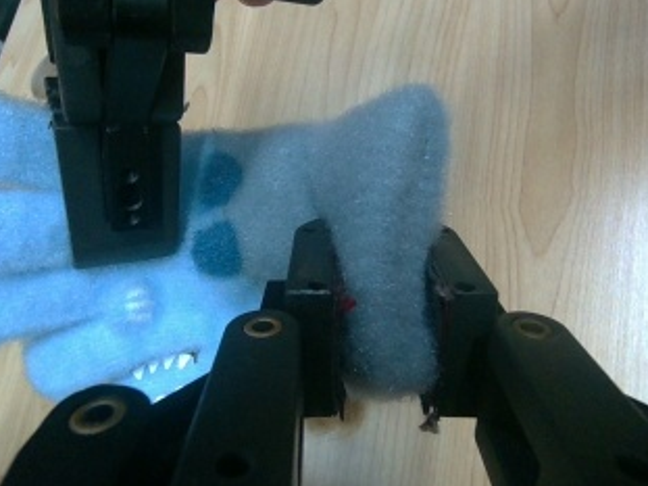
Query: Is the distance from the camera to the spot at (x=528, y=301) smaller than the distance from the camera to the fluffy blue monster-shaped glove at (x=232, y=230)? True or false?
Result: false
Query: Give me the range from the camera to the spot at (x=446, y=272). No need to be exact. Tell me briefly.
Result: Depth: 8 centimeters.
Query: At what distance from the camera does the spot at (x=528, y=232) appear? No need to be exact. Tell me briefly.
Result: Maybe 21 centimeters.
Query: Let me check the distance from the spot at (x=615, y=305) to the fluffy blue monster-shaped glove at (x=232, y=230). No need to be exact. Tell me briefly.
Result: Just about 17 centimeters.
